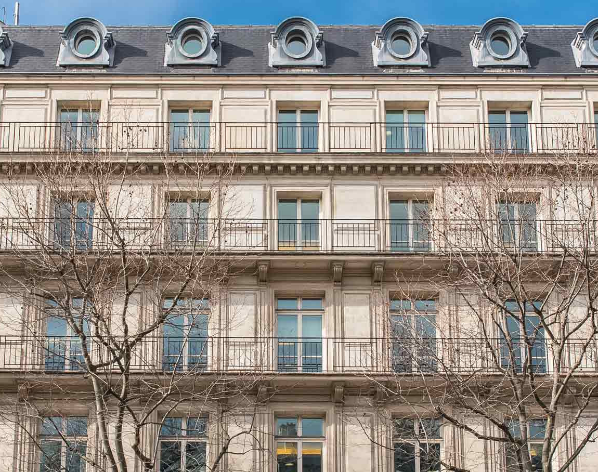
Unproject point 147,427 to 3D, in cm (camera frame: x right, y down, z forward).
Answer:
(-353, 447, 2811)

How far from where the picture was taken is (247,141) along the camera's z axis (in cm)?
3071

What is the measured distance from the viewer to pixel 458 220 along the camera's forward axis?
26.2m

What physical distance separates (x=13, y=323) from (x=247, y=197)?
6448mm

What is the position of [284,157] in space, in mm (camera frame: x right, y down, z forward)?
(-369, -1946, 29972)

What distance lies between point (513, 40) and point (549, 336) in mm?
10893

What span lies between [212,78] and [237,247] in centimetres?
477

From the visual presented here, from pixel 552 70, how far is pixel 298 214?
7.85 m

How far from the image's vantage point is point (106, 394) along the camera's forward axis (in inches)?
1009

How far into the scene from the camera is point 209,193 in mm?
28727

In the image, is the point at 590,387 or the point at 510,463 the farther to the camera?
the point at 510,463

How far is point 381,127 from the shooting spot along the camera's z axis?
3081 centimetres

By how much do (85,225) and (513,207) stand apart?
1061 cm

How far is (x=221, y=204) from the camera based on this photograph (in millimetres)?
27131

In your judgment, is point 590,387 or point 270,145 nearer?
point 590,387

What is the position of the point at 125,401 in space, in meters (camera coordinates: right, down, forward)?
(-3.18, 3.04, 22.08)

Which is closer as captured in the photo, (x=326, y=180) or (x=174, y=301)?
(x=174, y=301)

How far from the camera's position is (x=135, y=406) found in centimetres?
2843

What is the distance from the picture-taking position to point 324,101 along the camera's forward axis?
3116cm

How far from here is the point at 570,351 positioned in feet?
92.7

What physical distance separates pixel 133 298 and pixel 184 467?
14.2 ft
